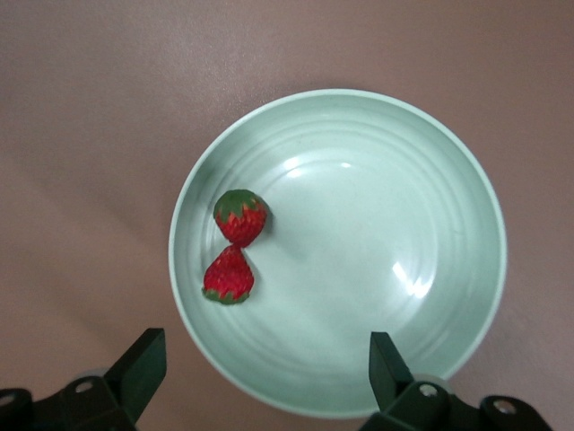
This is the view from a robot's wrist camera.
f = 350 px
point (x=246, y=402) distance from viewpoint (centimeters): 25.0
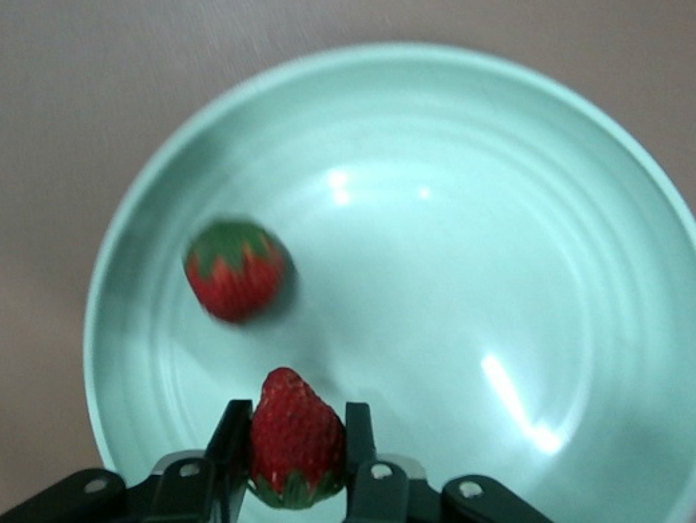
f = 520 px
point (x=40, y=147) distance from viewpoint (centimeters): 18.3
